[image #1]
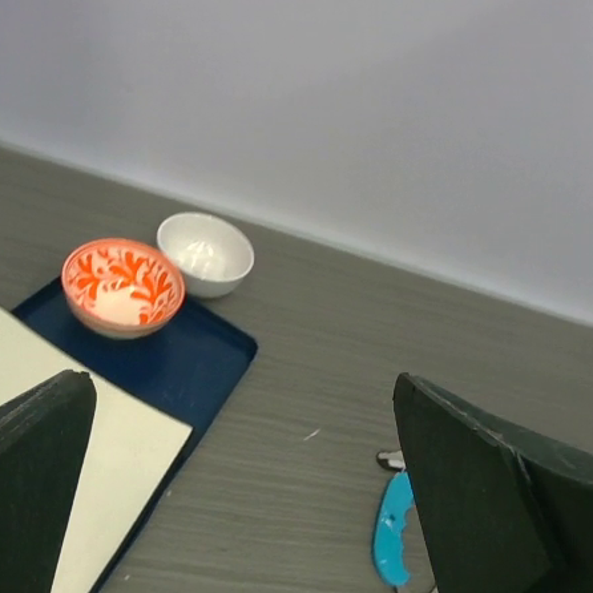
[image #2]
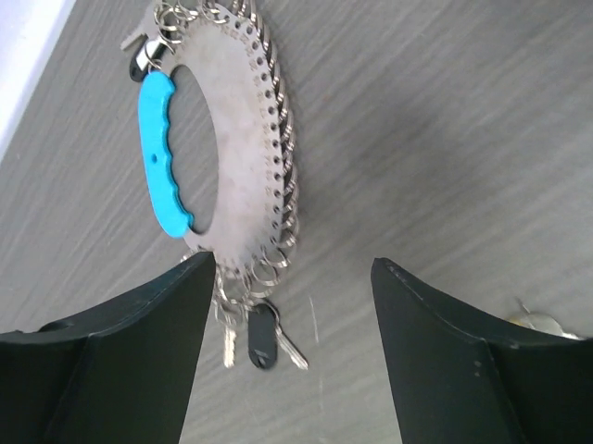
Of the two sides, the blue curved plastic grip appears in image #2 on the left.
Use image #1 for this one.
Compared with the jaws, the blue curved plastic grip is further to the right in the image.
